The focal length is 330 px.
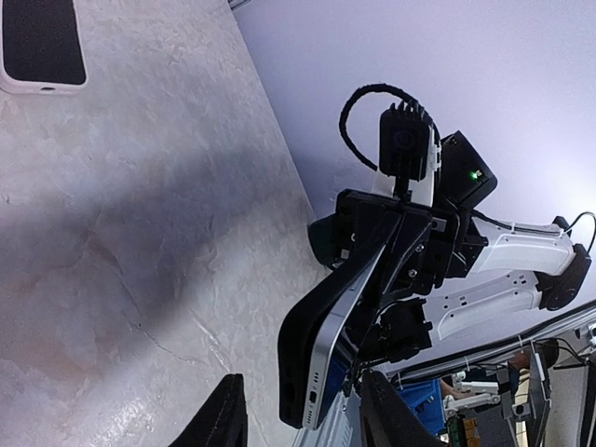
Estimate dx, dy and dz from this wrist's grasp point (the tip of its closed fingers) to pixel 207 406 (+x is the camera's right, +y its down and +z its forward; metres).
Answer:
(-0.024, -0.005, -0.022)

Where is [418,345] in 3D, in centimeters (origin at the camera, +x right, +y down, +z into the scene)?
(18.7, 19.0, 47.1)

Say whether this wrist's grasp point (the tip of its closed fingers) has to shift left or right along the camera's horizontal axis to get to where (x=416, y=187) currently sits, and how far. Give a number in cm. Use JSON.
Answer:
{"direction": "right", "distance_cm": 8.9}

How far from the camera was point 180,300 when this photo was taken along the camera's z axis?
236 mm

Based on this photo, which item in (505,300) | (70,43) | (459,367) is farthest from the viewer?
(459,367)

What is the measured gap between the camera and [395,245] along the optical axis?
20.3 cm

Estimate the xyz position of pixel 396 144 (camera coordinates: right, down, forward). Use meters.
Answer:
(0.065, -0.053, 0.210)

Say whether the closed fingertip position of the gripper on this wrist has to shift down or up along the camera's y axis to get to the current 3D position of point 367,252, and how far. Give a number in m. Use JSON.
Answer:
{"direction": "up", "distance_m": 0.036}

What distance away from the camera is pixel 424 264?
9.49 inches

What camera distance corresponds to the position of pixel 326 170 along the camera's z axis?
0.711 metres

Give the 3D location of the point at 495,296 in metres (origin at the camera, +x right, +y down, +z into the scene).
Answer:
(0.323, 0.119, 0.466)

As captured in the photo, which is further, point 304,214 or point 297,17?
point 297,17

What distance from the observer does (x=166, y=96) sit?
0.301 metres

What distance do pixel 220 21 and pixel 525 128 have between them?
0.662 metres

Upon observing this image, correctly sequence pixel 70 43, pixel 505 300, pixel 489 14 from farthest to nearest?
pixel 489 14, pixel 505 300, pixel 70 43

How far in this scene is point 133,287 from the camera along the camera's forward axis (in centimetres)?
19.9

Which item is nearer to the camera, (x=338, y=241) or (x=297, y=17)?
(x=338, y=241)

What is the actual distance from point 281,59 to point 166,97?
18.31 inches

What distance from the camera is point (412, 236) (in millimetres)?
211

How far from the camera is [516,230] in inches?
14.59

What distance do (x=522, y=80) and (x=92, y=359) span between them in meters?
0.825

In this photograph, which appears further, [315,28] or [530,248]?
[315,28]

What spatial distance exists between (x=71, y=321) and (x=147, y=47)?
28.5 cm

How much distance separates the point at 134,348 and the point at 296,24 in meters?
0.725

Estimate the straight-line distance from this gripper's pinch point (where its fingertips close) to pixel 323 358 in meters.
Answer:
0.021

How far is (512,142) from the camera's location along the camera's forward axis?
59.1 centimetres

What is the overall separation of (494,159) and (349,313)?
2.127 feet
